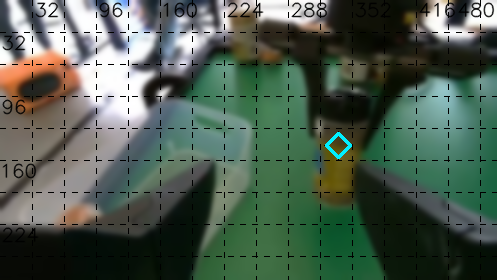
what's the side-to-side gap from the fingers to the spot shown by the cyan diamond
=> Something like 57 mm to the right.
